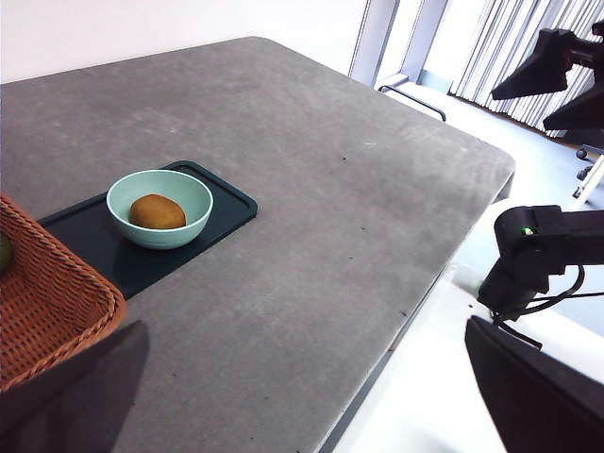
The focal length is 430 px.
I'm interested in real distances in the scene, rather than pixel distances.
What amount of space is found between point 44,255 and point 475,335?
1.419 ft

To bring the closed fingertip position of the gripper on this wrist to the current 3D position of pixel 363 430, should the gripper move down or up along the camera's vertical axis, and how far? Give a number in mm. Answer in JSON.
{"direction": "down", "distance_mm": 168}

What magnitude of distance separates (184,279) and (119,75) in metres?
0.554

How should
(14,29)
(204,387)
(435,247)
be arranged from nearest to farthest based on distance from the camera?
(204,387)
(435,247)
(14,29)

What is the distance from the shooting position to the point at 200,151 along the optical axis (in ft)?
2.362

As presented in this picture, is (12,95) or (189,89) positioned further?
(189,89)

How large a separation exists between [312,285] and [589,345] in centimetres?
36.9

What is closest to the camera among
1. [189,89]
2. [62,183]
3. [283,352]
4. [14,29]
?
[283,352]

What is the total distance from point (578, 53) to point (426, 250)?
13.17 inches

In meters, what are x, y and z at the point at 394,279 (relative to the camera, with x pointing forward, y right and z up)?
(0.582, 0.115, -0.072)

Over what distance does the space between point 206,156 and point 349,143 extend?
290 millimetres

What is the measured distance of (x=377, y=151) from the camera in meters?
0.853

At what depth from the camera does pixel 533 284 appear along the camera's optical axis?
1.686ft

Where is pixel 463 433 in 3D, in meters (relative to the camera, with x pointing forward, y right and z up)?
(0.432, 0.155, -0.207)

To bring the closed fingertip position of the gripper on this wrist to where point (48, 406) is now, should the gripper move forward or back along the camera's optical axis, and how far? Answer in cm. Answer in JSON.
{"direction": "back", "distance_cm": 4.1}

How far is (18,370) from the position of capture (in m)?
0.376

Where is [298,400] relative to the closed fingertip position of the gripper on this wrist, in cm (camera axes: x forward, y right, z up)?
(29.9, -1.1, -14.1)

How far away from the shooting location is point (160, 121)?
0.765 metres

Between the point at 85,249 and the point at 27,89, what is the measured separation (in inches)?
16.75

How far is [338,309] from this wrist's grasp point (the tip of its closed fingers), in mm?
406

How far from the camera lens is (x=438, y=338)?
1.703ft

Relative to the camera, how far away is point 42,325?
41.4 cm

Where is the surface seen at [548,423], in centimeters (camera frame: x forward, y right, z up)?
(8.6, 4.8, -3.9)

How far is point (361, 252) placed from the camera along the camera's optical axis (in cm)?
61.1

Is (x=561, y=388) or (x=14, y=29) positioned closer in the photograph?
(x=561, y=388)

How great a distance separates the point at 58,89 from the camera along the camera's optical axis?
77.2cm

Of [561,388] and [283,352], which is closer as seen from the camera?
[561,388]
